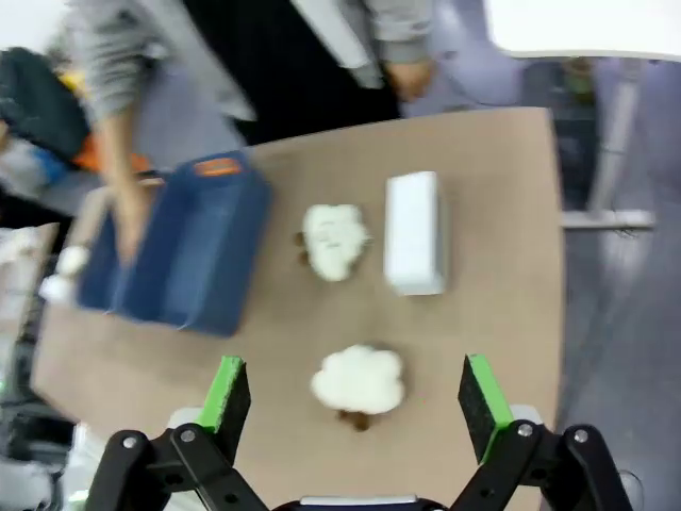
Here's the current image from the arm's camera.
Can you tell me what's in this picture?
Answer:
A robot gripper with green-edged fingers hangs over a brown table holding two fluffy white toys, a white box and a blue bin, with a person standing on the far side.
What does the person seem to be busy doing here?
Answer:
reaching into a blue bin
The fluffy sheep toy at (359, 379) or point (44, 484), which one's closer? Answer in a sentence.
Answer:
Between point (44, 484) and the fluffy sheep toy at (359, 379), the one that comes first in depth is the fluffy sheep toy at (359, 379).
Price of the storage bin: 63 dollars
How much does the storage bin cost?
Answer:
The storage bin costs 63 dollars.
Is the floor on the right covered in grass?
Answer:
No, it's a smooth grey floor.
